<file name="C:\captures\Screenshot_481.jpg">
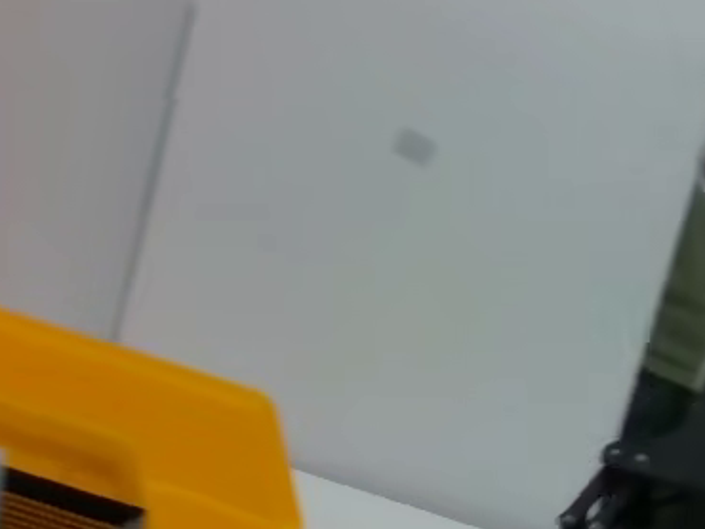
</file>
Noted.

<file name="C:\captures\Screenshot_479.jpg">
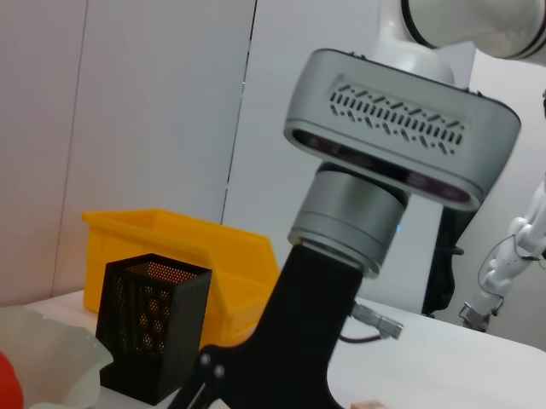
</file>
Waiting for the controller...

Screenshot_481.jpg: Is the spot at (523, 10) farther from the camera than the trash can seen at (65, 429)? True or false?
True

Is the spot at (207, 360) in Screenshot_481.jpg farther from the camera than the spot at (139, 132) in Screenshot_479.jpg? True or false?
True

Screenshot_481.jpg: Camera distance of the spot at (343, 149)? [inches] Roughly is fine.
35

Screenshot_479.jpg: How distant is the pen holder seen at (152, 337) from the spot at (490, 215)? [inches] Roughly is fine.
96

